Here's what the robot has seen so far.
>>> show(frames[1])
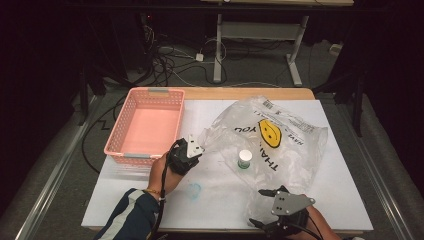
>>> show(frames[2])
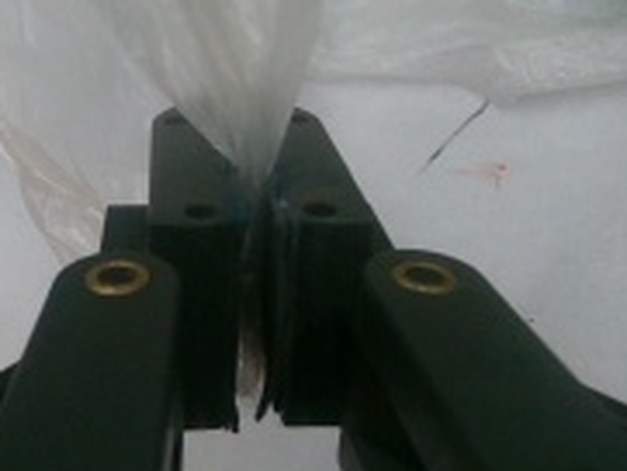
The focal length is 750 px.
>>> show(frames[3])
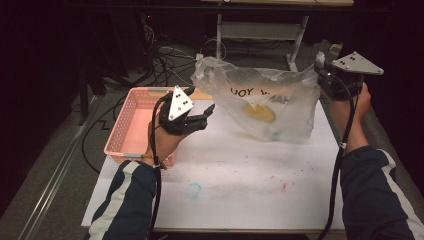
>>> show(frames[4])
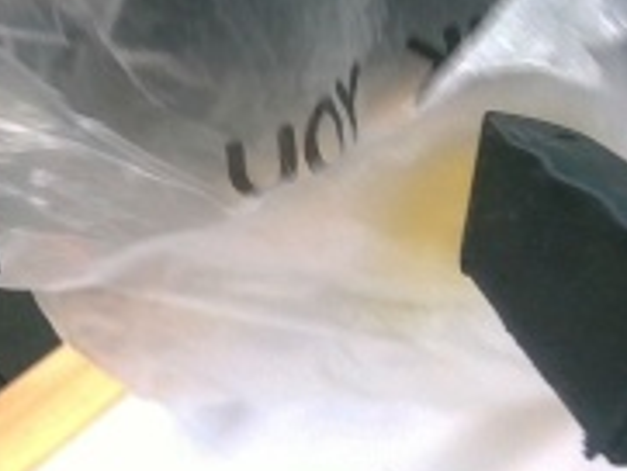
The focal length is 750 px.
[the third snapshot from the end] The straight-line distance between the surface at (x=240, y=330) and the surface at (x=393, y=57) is 11.7 centimeters.
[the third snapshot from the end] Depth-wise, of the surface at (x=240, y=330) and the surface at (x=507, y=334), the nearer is the surface at (x=507, y=334).
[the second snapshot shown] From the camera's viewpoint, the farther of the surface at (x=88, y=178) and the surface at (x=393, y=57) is the surface at (x=393, y=57).
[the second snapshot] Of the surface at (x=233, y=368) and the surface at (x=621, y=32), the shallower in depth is the surface at (x=233, y=368).
